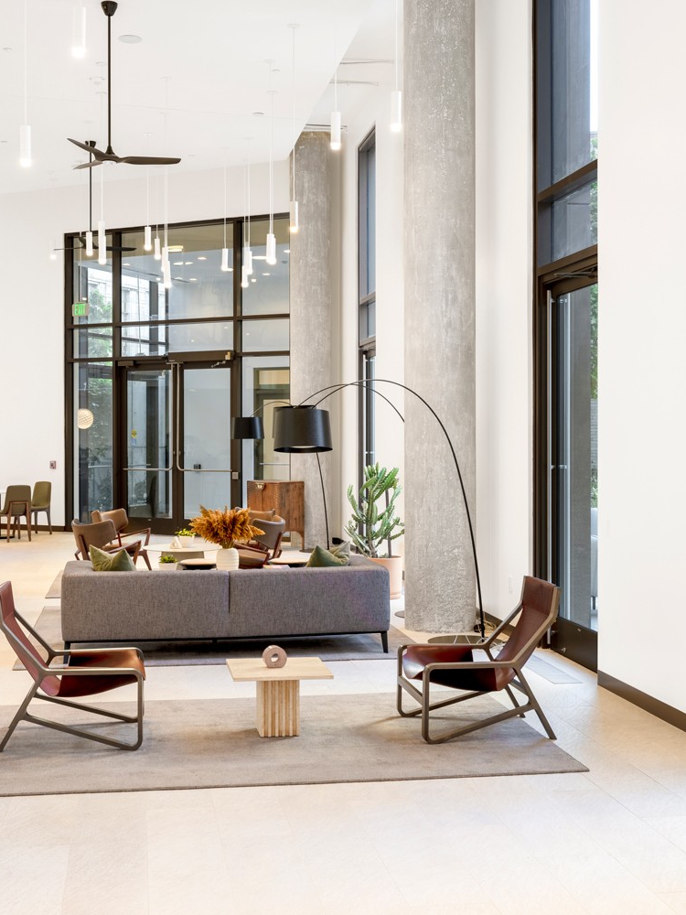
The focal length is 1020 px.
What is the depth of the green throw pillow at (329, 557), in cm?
768.8
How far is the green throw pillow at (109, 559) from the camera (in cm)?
739.8
